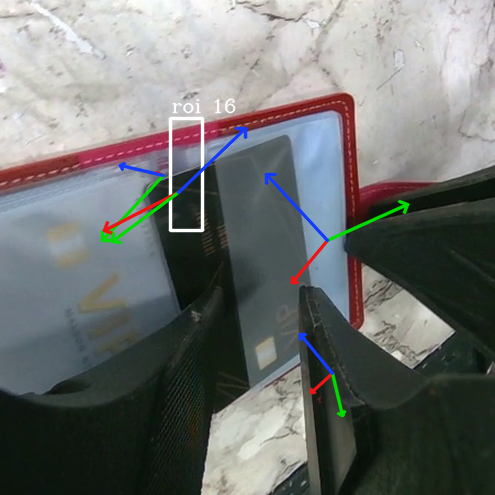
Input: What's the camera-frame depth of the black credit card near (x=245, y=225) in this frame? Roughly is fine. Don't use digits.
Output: Six inches
